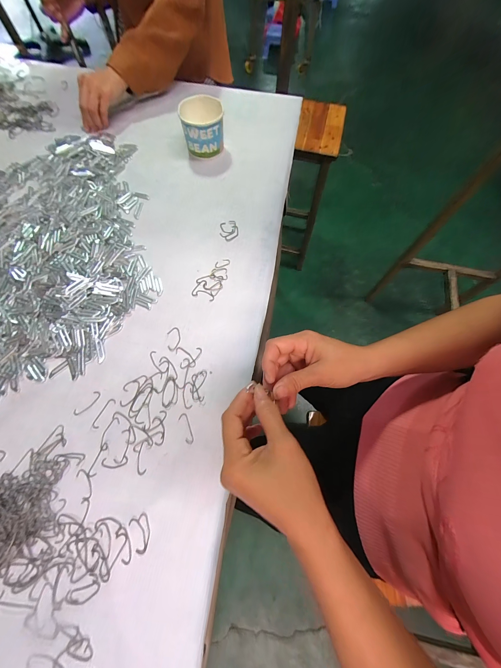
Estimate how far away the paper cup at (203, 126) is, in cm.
51.3
